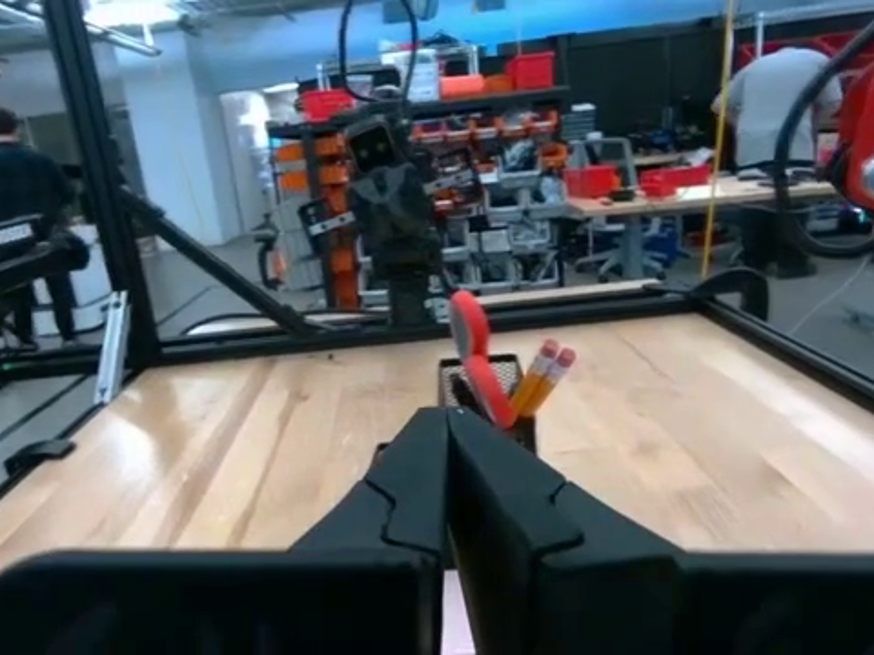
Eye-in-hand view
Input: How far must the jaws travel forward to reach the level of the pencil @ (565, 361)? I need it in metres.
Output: Approximately 0.154 metres.
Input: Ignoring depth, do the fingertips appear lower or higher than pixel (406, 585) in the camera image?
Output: In the camera image, the fingertips appear higher than pixel (406, 585).
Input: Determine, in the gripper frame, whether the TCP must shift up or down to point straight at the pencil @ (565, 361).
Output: Shift down.
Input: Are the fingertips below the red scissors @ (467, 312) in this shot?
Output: Yes.
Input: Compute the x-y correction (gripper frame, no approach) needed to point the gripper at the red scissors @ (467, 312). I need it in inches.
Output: It's 1.1 inches right and 1.5 inches down.
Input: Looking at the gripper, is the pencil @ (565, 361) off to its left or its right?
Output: It's right for the pencil @ (565, 361).
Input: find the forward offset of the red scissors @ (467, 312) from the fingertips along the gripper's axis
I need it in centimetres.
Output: 17.3 centimetres forward.
